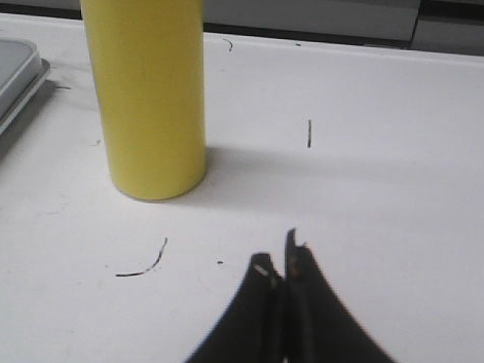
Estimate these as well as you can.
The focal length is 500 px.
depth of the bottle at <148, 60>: 25.9cm
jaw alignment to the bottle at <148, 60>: Left 6.8cm, up 2.4cm
